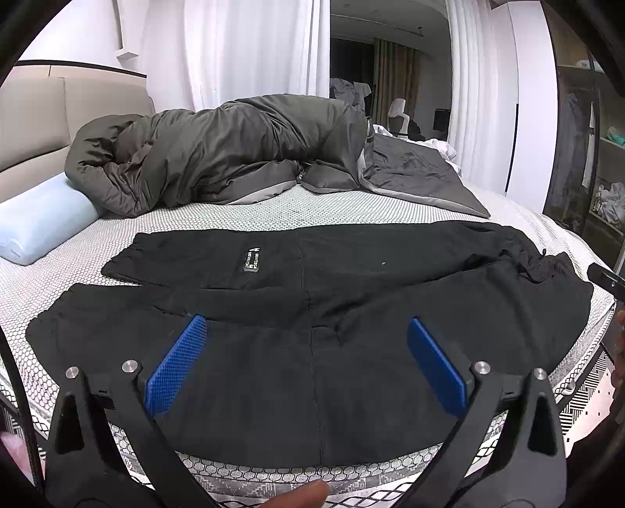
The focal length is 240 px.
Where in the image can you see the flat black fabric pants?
[312, 312]

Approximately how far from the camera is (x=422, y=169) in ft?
2.689

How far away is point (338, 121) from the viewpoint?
0.688 m

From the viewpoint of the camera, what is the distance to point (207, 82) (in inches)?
58.33

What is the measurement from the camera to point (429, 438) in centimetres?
12.5

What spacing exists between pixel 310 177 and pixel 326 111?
25.1cm

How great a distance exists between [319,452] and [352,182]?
0.663m

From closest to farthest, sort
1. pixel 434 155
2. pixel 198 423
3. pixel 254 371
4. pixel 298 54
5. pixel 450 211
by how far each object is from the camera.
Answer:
pixel 198 423 → pixel 254 371 → pixel 450 211 → pixel 434 155 → pixel 298 54

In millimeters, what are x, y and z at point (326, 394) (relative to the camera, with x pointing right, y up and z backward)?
(15, -116, -171)

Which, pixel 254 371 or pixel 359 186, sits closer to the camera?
pixel 254 371

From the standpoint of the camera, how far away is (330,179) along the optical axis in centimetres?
67.7

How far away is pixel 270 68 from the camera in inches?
57.14

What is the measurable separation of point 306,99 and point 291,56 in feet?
3.807

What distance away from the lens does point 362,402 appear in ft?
0.536

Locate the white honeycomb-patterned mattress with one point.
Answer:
(296, 206)

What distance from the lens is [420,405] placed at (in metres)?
0.155

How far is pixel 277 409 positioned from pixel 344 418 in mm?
51

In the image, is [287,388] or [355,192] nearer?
[287,388]

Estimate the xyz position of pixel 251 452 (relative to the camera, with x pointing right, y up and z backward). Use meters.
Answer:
(-0.039, -0.140, -0.122)
